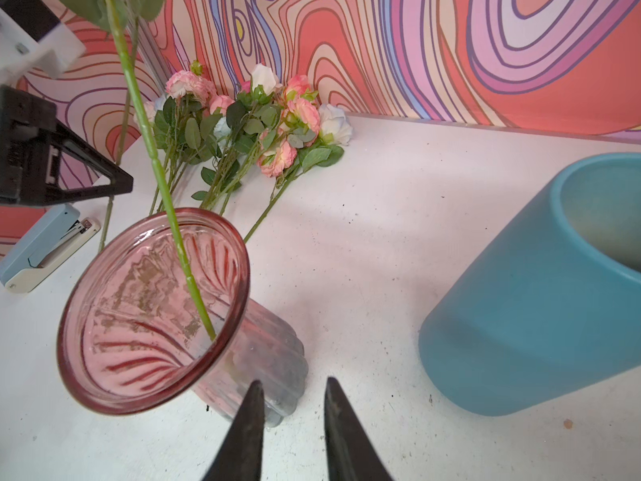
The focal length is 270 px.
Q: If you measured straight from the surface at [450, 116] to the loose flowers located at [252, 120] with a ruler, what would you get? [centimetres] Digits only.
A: 36.7
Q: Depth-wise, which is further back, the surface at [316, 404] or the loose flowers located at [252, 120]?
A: loose flowers located at [252, 120]
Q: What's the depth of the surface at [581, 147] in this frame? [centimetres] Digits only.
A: 44.4
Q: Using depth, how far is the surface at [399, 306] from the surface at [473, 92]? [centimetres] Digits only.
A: 38.6
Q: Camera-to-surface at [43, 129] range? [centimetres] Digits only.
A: 17.2
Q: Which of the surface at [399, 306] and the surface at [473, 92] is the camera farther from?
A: surface at [473, 92]
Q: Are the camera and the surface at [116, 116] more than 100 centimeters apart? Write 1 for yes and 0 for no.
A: 0
